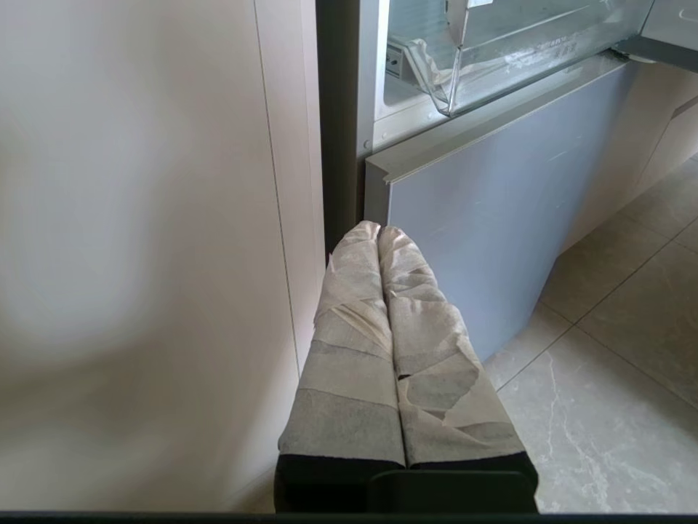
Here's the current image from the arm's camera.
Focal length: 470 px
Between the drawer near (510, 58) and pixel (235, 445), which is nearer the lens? drawer near (510, 58)
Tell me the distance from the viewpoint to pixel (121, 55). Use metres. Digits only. 0.360
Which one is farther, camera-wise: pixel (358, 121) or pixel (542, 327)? pixel (542, 327)
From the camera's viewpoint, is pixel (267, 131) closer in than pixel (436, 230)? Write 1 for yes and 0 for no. 1
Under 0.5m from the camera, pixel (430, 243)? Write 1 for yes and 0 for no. 0
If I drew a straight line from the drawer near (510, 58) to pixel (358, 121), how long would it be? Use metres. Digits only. 0.232
